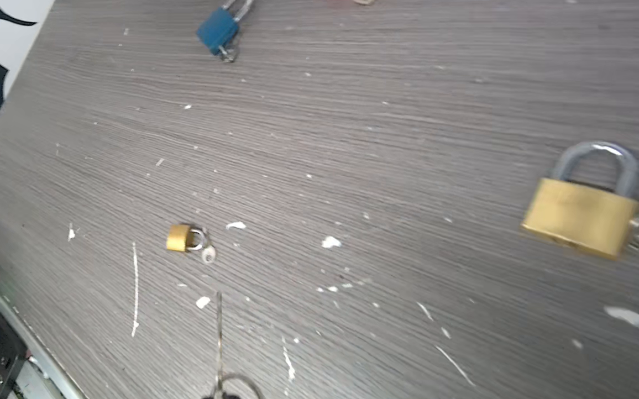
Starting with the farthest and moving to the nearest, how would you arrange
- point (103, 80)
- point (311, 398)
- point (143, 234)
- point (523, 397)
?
point (103, 80), point (143, 234), point (311, 398), point (523, 397)

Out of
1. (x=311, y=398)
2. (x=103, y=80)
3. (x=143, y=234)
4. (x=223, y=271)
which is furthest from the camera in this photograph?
(x=103, y=80)

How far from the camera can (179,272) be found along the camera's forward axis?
0.285m

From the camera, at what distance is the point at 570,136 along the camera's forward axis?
0.239 m

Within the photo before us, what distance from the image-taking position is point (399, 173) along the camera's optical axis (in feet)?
0.849

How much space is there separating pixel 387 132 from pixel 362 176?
32mm

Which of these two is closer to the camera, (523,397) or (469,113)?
(523,397)

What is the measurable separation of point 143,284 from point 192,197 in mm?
82

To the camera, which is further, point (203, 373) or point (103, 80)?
point (103, 80)

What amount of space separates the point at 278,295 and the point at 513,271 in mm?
131

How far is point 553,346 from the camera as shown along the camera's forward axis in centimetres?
21.0

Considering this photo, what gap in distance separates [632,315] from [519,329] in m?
0.042

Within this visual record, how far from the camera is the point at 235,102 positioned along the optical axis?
0.324 meters

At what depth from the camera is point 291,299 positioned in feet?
0.825

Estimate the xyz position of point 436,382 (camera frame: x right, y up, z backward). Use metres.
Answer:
(0.057, -0.090, -0.216)

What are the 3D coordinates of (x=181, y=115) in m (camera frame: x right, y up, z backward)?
(-0.136, 0.077, -0.342)

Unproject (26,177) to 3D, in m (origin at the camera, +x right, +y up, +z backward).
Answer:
(-0.378, 0.028, -0.404)

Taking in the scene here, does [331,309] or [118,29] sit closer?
[331,309]

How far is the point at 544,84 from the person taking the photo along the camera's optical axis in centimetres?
25.2

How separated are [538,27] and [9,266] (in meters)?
0.524

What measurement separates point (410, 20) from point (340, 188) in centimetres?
12.7

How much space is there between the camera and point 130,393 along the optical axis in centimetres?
26.4

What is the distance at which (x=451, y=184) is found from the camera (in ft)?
0.812
